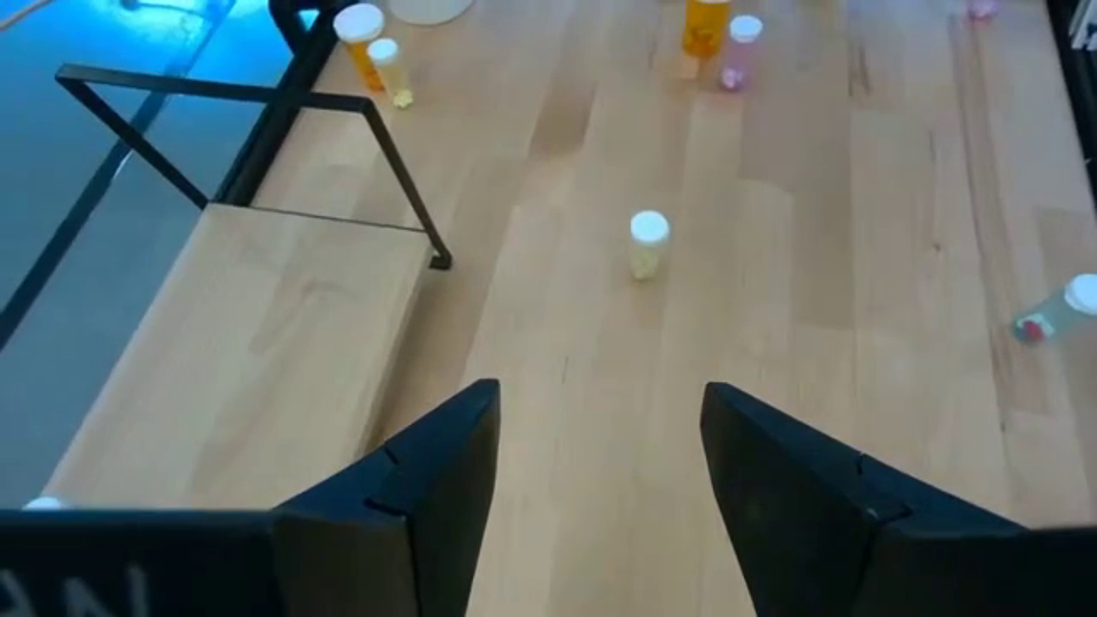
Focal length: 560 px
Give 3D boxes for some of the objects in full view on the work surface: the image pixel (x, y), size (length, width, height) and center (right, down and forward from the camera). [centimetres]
small clear vial: [650, 230]; [2.6, 2.4, 6.2]; [7.3, -4.3, 42.0] cm

